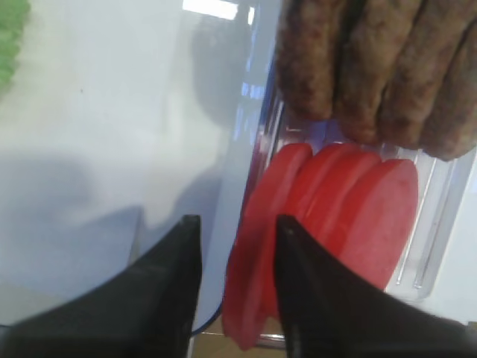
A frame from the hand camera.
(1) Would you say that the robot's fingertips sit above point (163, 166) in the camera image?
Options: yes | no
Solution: no
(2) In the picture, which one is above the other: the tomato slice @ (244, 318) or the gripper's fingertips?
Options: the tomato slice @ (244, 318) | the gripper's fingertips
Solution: the gripper's fingertips
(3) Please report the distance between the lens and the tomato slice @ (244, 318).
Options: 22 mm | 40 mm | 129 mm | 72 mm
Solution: 129 mm
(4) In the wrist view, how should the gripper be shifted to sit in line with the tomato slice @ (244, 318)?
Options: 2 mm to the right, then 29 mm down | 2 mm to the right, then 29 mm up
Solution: 2 mm to the right, then 29 mm down
